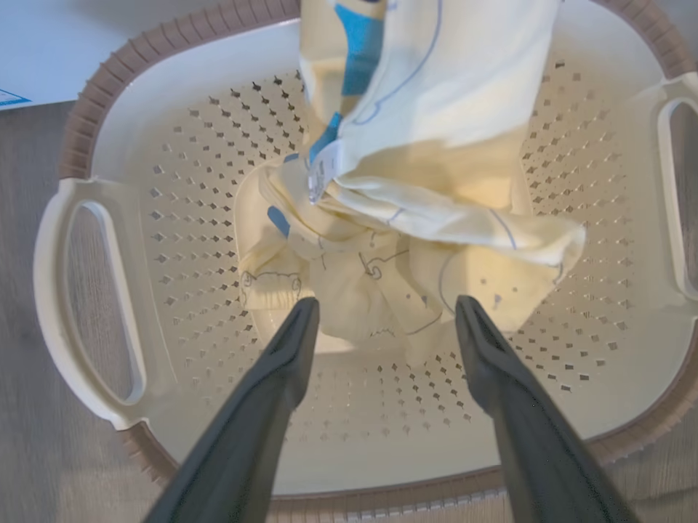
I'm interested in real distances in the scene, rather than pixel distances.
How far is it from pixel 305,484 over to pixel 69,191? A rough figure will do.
It's about 0.19 meters.

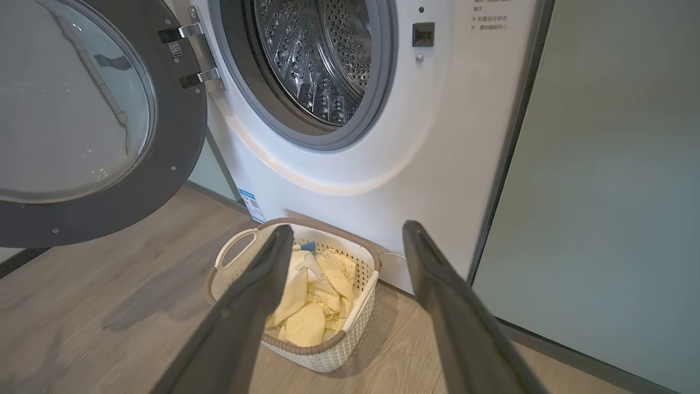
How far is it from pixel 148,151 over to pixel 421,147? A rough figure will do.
It's about 0.45 meters.

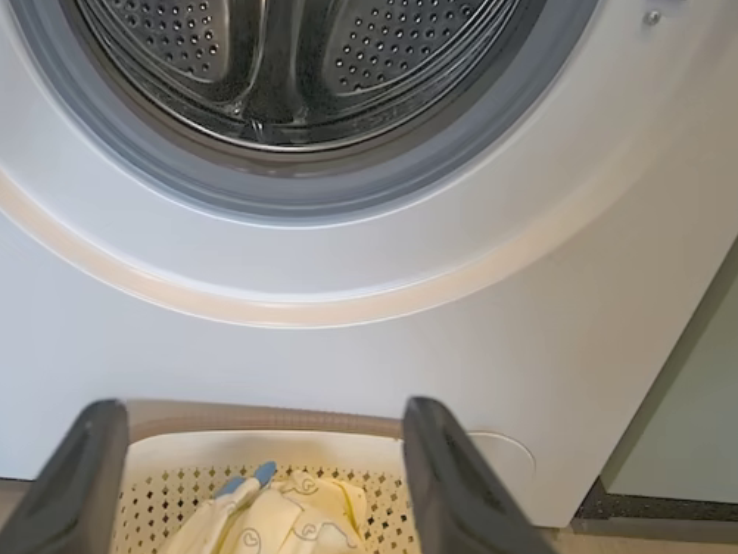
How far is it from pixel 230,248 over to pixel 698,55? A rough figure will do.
It's about 0.30 meters.

